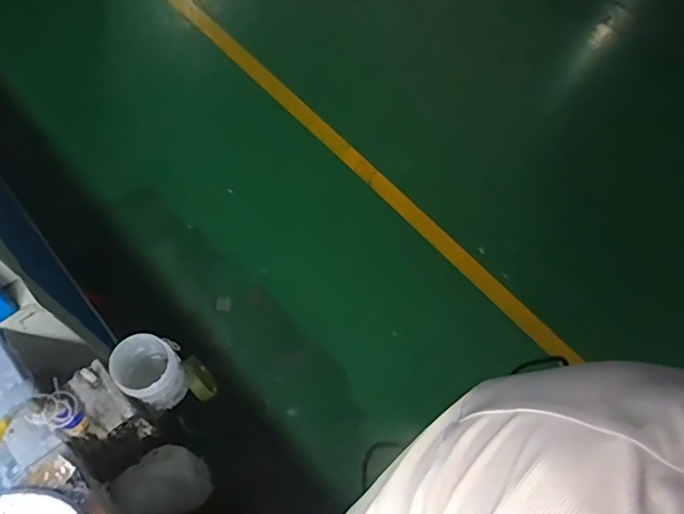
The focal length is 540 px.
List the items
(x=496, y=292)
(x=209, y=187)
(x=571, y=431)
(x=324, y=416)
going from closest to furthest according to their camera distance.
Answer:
(x=571, y=431), (x=324, y=416), (x=496, y=292), (x=209, y=187)

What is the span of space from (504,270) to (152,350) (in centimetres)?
121.1

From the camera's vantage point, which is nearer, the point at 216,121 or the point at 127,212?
the point at 127,212

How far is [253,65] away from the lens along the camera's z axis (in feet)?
6.870

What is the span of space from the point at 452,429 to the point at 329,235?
1.612 metres

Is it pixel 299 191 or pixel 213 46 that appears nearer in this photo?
pixel 299 191

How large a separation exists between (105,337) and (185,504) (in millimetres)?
415

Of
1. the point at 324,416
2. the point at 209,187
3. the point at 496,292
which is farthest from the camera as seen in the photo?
the point at 209,187

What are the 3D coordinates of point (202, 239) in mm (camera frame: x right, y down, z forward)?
(-418, -51, 1623)

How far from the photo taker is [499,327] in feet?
5.600

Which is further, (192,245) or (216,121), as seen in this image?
(216,121)

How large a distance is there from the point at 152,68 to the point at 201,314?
3.426 ft

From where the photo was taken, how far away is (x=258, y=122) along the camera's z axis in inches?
69.16

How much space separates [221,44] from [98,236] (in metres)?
1.042

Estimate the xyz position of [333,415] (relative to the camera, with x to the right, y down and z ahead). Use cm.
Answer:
(-2.3, 44.5, 151.4)

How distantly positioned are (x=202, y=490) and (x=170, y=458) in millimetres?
149

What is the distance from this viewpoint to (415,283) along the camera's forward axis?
1819mm

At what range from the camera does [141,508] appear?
101.1cm

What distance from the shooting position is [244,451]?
1.280 m

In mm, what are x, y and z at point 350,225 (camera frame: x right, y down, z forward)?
(28, -105, 1813)

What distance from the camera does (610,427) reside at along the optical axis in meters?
0.201

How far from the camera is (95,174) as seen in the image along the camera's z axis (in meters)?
1.739

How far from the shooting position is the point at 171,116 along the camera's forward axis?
1.848 meters
